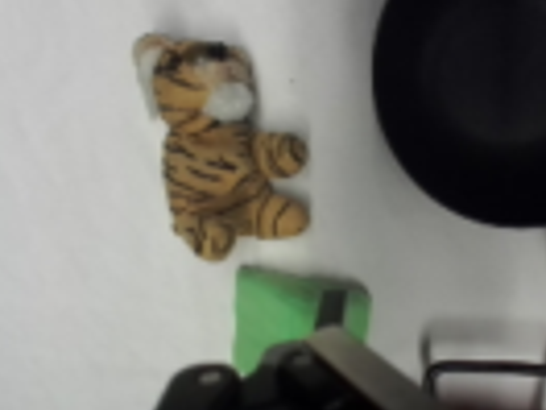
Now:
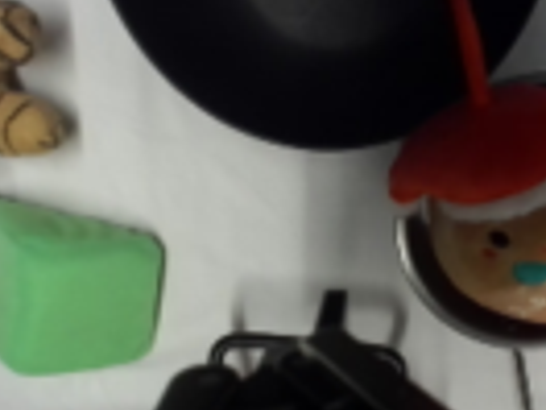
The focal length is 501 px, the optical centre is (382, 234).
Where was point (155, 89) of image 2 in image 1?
[369, 182]
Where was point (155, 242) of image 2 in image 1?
[364, 293]
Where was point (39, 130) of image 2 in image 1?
[298, 220]
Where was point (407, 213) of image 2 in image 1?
out of view
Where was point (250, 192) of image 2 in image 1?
[437, 253]
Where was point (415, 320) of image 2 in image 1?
out of view
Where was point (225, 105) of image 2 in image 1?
[454, 200]
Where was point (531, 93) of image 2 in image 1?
out of view
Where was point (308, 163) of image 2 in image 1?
[482, 229]
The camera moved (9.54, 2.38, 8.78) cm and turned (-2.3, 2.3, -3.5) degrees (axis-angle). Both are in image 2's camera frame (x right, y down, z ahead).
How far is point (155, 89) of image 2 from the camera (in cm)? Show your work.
In image 1: (369, 182)
Lens distortion: small
Corrected for the turn = (369, 182) rotated by (2.3, -2.3, 3.5) degrees = (353, 160)
Parallax in x = 353 - 155 = 198 px
Pixels from centre = 353 - 382 = -29 px
Depth = (focal length * move right - pixels from centre * move ahead) / parallax = (501 * 9.54 - (-29) * 8.78) / 198 = (4779.54 - (-254.62)) / 198 = 5034.16 / 198 = 25.4 cm
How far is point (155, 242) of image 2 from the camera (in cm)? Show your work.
In image 1: (364, 293)
Lens distortion: small
Corrected for the turn = (364, 293) rotated by (2.3, -2.3, 3.5) degrees = (341, 271)
Parallax in x = 341 - 155 = 186 px
Pixels from centre = 341 - 382 = -41 px
Depth = (focal length * move right - pixels from centre * move ahead) / parallax = (501 * 9.54 - (-41) * 8.78) / 186 = (4779.54 - (-359.98)) / 186 = 5139.52 / 186 = 27.6 cm
